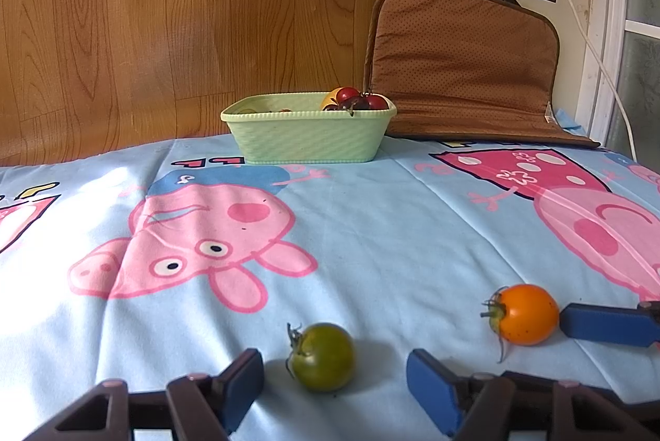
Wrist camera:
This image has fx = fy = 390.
need width of the green tomato
(in cm) Reply in plain English. For the green tomato, the width is 2.6 centimeters.
What distance separates the green tomato from the camera? (in cm) Reply in plain English. The depth of the green tomato is 14.4 centimeters.
Measure the brown cushion at pixel x=462, y=62 to the light green basket at pixel x=303, y=135, straight line. (in cm) Reply in plain English. The Euclidean distance from the brown cushion at pixel x=462, y=62 to the light green basket at pixel x=303, y=135 measures 36.5 centimeters.
How far away does the light green basket sit from the point where this was shot? (in cm) Reply in plain English. From the viewpoint of this photo, the light green basket is 34.6 centimeters away.
Between the brown cushion and the wooden board at pixel x=97, y=29, which is nearer the lens? Reply in plain English. The wooden board at pixel x=97, y=29 and the brown cushion differ in depth, and the closer of them is the wooden board.
